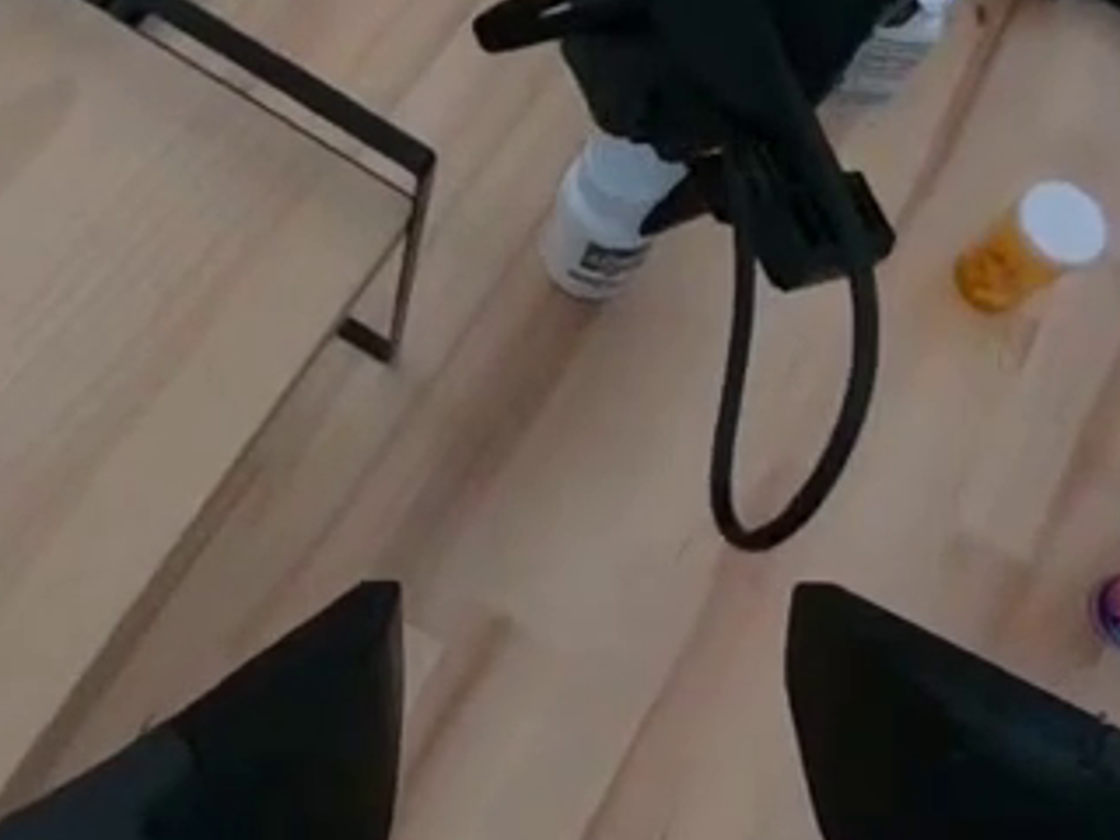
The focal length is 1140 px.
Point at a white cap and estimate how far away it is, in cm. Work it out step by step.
Location: (1065, 222)
Edge pixels: (1030, 190), (1097, 257)
Size in the image = sqrt((1097 - 1030)^2 + (257 - 190)^2) = 95 px
Actual size: about 4.5 cm
Distance from the camera = focal length * actual size / size in the image = 1140 * 4.5 / 95 = 54.0 cm
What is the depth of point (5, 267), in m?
0.369
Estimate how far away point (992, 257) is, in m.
0.572
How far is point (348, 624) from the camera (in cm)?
9.4
